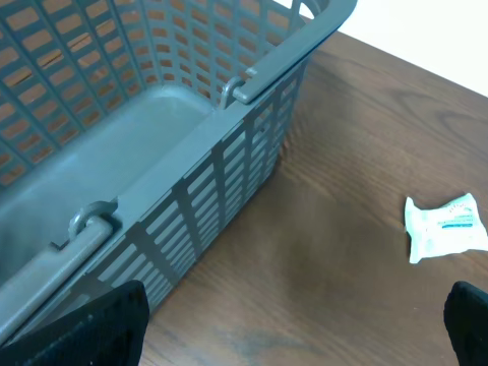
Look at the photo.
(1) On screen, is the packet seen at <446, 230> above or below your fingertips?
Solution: Above
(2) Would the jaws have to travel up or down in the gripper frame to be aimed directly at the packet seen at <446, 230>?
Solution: Down
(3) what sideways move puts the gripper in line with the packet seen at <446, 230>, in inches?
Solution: Right by 7.9 in
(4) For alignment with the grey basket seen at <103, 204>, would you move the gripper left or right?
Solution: Left
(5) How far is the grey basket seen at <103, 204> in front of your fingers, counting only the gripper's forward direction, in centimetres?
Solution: 5.2 cm
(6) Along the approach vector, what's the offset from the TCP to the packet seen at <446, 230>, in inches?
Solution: 11.5 in
